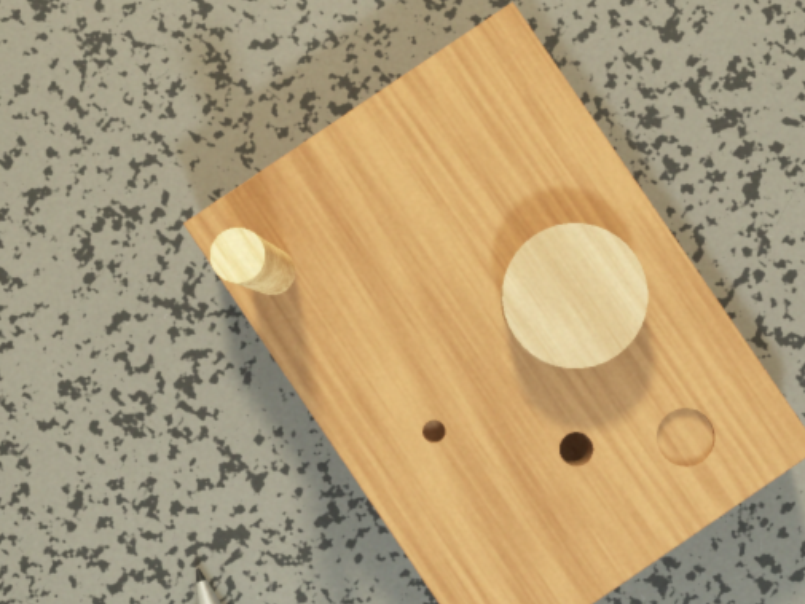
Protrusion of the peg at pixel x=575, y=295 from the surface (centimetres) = 2.0
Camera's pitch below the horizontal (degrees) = 86
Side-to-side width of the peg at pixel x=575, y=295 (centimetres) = 5.4
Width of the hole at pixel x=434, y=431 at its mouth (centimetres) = 0.9
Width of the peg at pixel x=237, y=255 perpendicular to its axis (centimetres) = 1.8
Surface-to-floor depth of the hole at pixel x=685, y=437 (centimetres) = 0.3
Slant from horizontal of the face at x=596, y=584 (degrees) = 0
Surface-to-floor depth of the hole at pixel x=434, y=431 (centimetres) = 0.8
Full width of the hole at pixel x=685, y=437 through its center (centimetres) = 2.3
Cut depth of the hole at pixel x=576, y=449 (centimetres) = 2.1
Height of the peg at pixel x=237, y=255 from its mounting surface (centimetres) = 6.7
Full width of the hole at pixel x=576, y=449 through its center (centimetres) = 1.3
